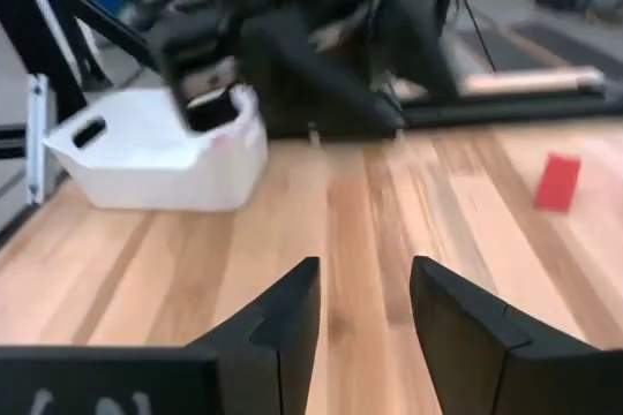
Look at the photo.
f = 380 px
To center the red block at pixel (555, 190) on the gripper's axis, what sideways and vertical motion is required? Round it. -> 21 cm right and 5 cm down.
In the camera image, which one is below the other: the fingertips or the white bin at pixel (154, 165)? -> The fingertips.
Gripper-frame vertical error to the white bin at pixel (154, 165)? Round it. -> 3 cm down.
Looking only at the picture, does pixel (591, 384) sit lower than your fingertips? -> Yes.
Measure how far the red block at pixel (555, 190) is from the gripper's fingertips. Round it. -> 33 cm.
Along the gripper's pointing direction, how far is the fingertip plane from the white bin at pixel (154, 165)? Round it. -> 25 cm.
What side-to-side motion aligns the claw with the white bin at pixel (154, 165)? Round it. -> 18 cm left.
